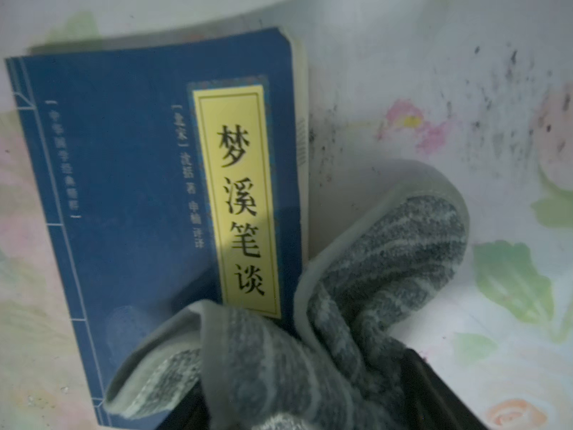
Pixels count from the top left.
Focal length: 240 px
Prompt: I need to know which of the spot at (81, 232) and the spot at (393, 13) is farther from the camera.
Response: The spot at (81, 232), by depth.

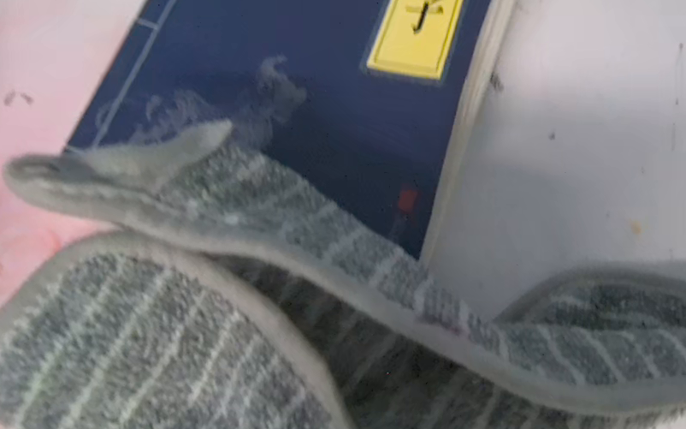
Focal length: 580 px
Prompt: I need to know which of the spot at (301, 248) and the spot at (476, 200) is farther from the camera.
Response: The spot at (476, 200), by depth.

